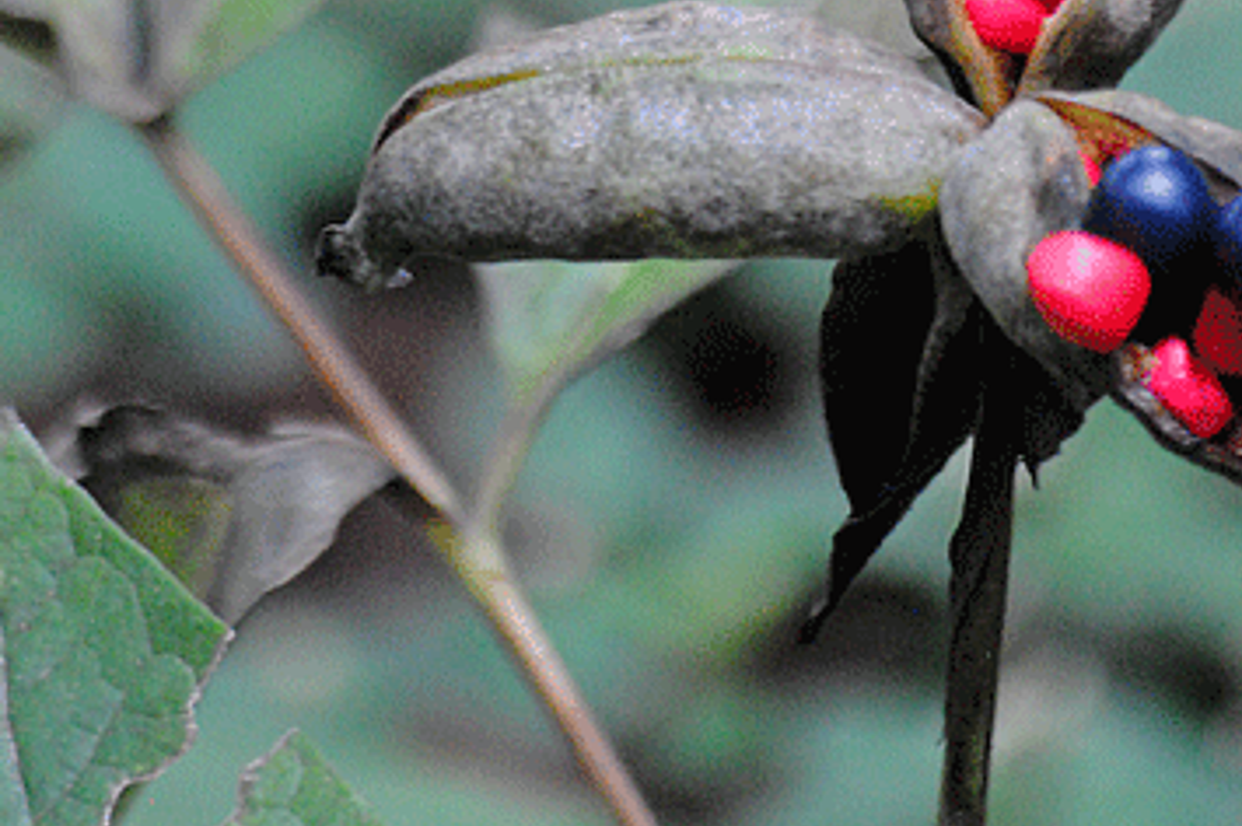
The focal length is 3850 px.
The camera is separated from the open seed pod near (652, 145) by 7.7 in.
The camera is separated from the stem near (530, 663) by 9.2 in.
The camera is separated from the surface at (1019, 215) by 7.4 in.
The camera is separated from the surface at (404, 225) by 7.9 in.
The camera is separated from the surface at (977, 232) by 7.4 in.
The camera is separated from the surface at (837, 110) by 7.7 in.
